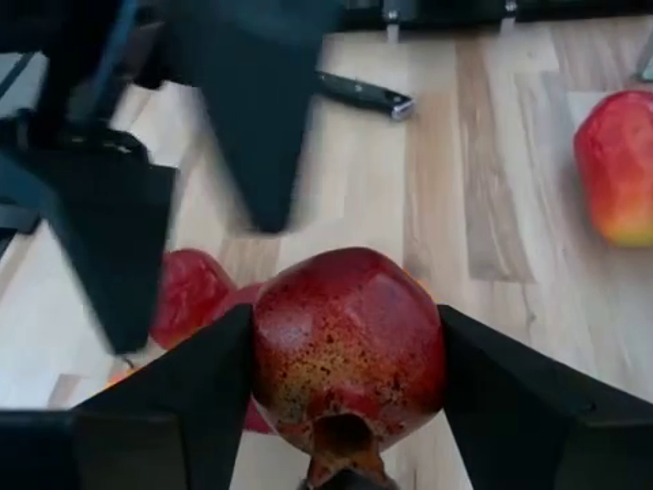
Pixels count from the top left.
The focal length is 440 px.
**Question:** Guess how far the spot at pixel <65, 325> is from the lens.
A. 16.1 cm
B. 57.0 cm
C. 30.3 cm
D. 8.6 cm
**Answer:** C

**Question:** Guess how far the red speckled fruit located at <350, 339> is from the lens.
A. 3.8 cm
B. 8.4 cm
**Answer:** B

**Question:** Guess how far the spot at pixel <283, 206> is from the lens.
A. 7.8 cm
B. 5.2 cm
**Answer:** A

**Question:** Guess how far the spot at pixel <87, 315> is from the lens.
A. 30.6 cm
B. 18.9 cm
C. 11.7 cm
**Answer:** A

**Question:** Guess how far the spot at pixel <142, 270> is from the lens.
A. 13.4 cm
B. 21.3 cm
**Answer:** A

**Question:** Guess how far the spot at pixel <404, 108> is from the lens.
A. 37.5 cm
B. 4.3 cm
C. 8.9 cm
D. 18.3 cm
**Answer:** A

